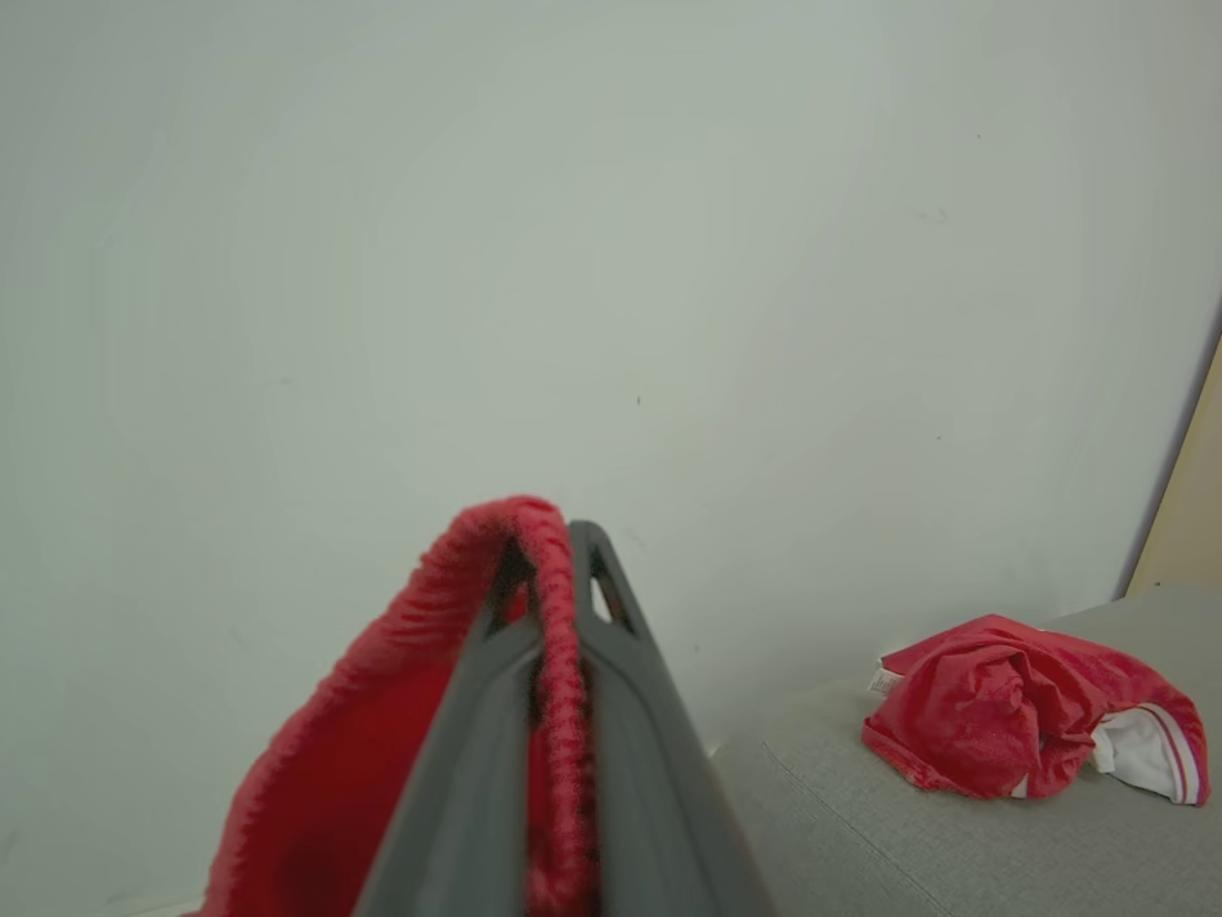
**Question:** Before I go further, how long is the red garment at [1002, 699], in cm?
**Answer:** 24.4 cm

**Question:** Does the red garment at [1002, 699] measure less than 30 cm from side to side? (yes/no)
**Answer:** yes

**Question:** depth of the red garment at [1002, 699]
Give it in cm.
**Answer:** 46.8 cm

